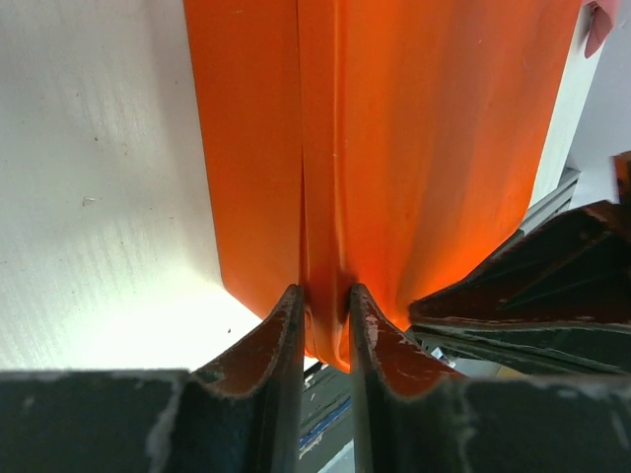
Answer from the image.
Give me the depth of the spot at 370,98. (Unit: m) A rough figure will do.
Roughly 0.12 metres.

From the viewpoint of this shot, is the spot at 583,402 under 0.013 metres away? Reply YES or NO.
NO

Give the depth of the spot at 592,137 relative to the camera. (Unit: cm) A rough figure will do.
The depth is 58 centimetres.

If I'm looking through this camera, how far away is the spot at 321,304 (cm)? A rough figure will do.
That's 12 centimetres.

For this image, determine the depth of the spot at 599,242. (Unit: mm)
Roughly 143 millimetres.

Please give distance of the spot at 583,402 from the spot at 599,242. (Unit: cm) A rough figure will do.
It comes to 14 centimetres.

